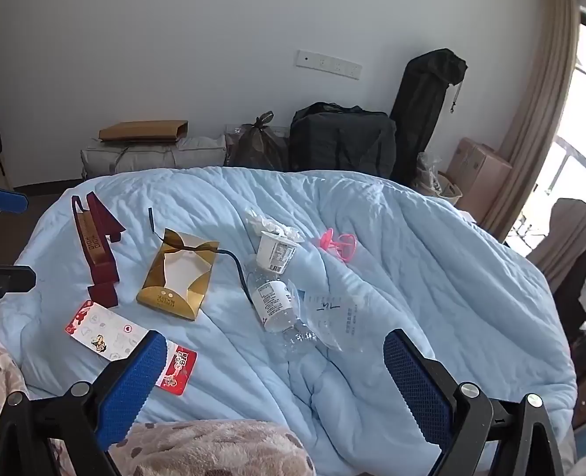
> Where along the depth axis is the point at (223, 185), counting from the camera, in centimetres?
60.3 cm
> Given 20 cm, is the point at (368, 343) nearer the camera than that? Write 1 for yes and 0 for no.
0
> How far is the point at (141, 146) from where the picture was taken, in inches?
40.1 in
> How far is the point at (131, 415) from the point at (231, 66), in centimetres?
138.3 cm
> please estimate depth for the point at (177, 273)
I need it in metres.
0.382 m
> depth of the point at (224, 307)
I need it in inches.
16.0 in
